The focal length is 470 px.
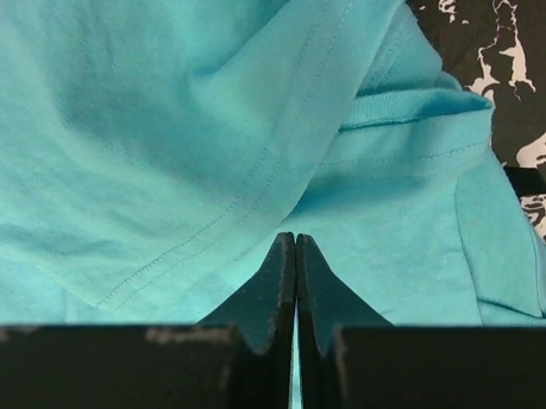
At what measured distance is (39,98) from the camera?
0.146 metres

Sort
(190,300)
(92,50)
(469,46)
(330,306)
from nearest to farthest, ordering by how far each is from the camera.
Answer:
(330,306) → (92,50) → (469,46) → (190,300)

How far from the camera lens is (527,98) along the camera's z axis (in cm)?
17.9

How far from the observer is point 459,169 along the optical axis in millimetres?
156

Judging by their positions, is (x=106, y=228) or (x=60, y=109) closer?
(x=60, y=109)

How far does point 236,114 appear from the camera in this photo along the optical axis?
154 mm

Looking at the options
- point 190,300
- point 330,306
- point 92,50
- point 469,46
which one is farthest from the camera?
point 190,300

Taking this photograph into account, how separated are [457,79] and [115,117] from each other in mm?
125

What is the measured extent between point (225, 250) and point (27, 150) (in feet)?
0.246

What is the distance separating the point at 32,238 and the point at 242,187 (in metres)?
0.078

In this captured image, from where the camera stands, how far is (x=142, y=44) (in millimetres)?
146

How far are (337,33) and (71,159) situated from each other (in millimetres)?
96

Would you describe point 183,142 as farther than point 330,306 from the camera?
Yes

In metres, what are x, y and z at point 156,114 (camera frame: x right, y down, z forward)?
(-0.038, -0.030, 0.155)

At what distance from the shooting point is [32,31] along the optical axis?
0.445ft

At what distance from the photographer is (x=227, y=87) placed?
14.9 centimetres

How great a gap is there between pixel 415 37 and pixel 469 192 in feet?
0.216

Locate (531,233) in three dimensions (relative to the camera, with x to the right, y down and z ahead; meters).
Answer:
(0.102, 0.012, 0.179)

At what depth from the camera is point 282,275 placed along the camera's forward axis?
0.352 feet

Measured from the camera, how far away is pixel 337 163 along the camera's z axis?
169 millimetres

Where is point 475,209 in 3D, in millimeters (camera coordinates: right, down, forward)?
(82, 2, 184)

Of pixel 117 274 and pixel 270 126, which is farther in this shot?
pixel 117 274

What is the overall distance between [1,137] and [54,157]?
0.017 m
